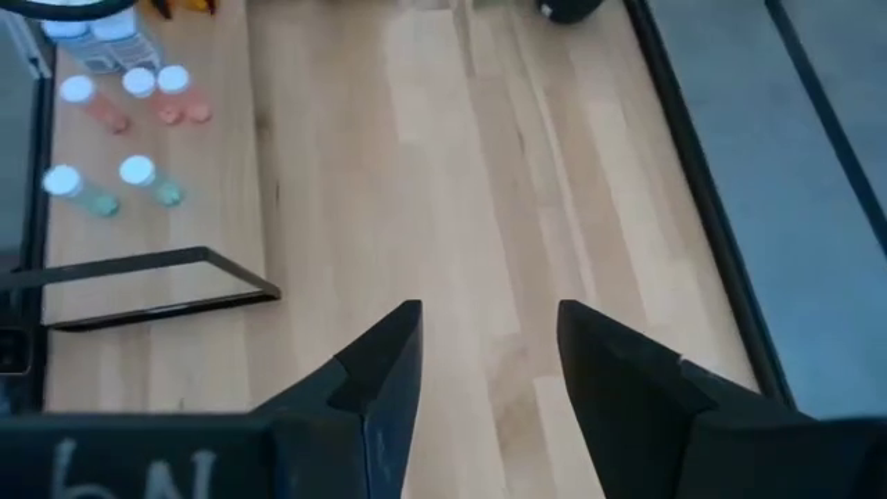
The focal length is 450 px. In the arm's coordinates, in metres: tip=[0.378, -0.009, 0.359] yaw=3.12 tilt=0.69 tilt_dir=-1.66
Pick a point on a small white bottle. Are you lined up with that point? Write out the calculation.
Small white bottle: pixel (140, 173)
Going straight down, the gripper lands at: (431, 382)
Error right in the image ≈ -0.258 m
Error up in the image ≈ 0.164 m
Image right, in the arm's axes = (cos(yaw), sin(yaw)) = (cos(3.12), sin(3.12)) = (-1.000, 0.022)
Image up, in the arm's axes = (-sin(yaw), cos(yaw)) = (-0.022, -1.000)
Move = error right * image right + error up * image up = -0.258 * (-1.000, 0.022) + 0.164 * (-0.022, -1.000) = (0.254, -0.170) m
Goal = tip + move = (0.378, -0.009) + (0.254, -0.170) = (0.632, -0.179) m
Distance to move = sqrt(0.254^2 + (-0.170)^2) = 0.306 m
Lined up (within 0.02 m)? 0.306 >= 0.02, so no
